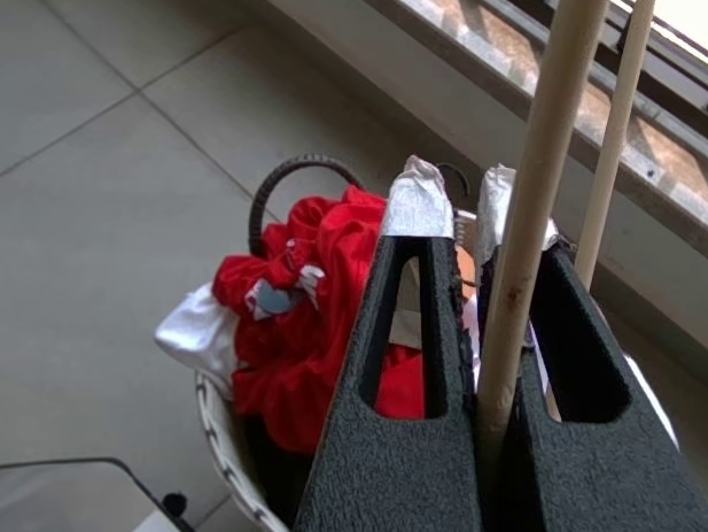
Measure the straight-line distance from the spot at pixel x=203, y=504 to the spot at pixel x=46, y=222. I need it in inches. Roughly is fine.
Just about 19 in.
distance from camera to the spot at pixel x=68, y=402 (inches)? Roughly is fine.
39 in, roughly.
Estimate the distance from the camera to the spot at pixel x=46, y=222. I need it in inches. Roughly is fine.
I'd say 44 in.
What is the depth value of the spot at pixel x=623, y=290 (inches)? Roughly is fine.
Estimated at 39 in.
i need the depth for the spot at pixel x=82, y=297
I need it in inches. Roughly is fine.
Around 42 in.
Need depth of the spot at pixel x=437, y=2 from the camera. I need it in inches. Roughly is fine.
37 in or so.
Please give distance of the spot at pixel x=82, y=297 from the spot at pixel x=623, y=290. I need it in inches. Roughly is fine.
I get 29 in.
